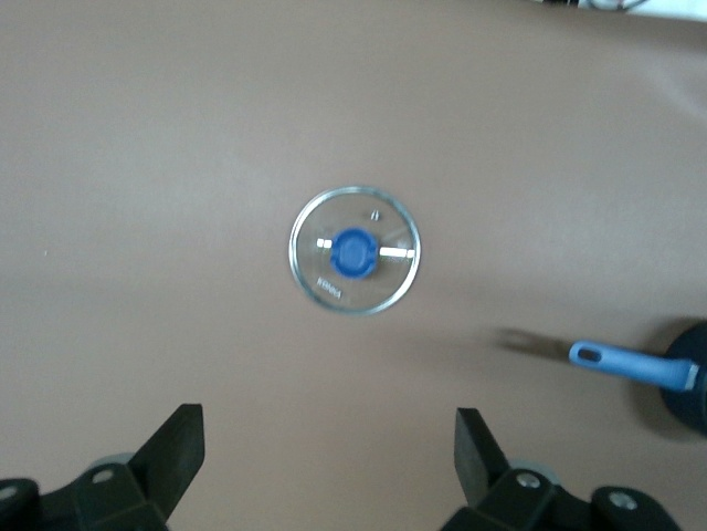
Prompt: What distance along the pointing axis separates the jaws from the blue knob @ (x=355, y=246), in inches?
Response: 14.3 in ahead.

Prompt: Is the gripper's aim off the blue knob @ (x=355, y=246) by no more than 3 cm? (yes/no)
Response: No.

